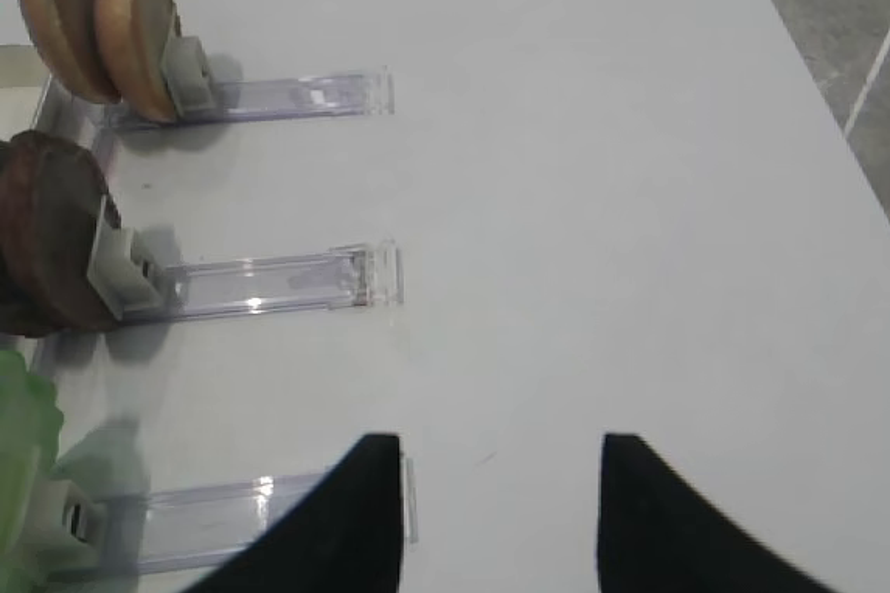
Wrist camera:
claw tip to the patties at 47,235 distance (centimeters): 27.8
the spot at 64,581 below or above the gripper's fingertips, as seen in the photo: below
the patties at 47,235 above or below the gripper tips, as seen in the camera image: above
